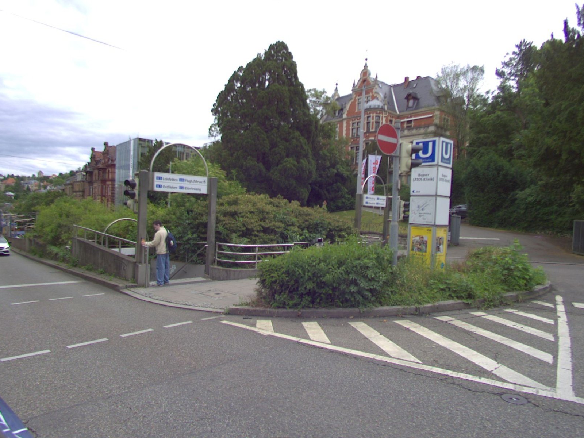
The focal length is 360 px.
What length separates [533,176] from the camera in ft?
106

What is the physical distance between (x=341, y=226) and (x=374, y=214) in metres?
26.6

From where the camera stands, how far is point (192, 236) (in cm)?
1215

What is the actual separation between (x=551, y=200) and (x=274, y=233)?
26793 millimetres

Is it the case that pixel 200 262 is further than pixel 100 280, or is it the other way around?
pixel 200 262

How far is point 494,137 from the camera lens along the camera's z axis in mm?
46498

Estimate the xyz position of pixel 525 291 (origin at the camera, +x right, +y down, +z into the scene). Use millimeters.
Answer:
(4696, 1424, 7539)

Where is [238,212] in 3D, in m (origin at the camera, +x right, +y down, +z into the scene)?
(-1.81, -0.20, 12.03)

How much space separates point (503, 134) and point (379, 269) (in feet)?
135

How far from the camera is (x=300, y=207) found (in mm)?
14536

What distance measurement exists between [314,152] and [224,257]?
3441cm

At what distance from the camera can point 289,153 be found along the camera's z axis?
35817 mm

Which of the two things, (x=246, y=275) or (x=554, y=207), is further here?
(x=554, y=207)

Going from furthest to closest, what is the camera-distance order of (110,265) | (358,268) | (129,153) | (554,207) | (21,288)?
1. (129,153)
2. (554,207)
3. (110,265)
4. (21,288)
5. (358,268)

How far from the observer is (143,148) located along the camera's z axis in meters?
68.2

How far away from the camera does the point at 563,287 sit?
9144mm

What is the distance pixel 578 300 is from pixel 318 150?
39.9 metres

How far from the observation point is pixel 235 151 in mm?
40209

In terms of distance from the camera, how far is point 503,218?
32.4 meters

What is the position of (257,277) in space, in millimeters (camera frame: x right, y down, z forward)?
(-1059, 1738, 11053)

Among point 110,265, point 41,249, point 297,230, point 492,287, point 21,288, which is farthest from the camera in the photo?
point 41,249

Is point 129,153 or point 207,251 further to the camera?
point 129,153

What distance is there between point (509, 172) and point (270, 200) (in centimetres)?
2613
